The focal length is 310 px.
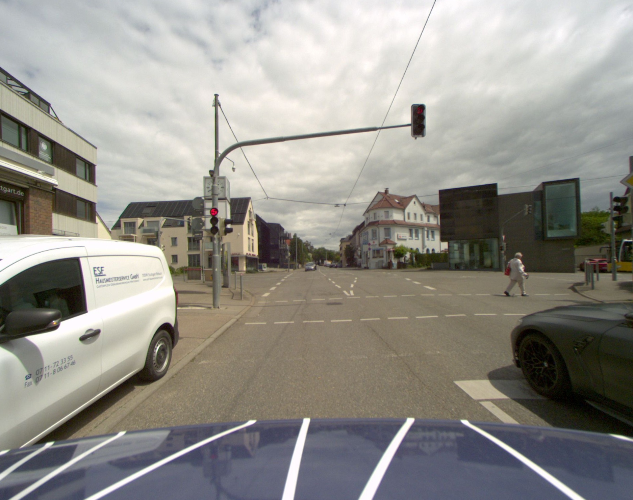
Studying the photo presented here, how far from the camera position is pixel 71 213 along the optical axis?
21.0 metres

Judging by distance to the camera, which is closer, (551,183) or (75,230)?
(75,230)

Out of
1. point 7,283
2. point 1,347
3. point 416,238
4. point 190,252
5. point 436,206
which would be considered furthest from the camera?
point 436,206

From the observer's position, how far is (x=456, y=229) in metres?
37.0

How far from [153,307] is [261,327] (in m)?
4.12

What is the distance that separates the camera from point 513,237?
3507 cm

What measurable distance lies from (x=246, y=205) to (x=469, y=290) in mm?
42741

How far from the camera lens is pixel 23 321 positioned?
2372 mm

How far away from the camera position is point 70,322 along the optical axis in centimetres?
253

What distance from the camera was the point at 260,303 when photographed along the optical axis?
1201cm

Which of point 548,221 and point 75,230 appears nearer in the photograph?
point 75,230

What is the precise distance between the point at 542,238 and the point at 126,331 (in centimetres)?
4060

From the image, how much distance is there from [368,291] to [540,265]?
2930 centimetres

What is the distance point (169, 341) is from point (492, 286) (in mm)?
16596

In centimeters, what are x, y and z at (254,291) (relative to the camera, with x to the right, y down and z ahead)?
(-349, 234, 1709)

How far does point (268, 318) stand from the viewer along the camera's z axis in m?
8.87

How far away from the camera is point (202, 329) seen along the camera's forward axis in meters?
7.24

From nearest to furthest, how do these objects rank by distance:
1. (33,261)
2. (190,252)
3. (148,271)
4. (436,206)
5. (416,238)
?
(33,261) → (148,271) → (190,252) → (416,238) → (436,206)

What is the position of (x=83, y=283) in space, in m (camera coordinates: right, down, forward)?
(-2.18, 0.31, 2.81)

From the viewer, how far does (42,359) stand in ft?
6.86

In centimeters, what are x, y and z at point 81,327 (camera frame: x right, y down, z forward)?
(-210, 69, 266)

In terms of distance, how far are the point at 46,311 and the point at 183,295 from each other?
39.3 ft

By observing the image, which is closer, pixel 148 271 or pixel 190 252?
pixel 148 271
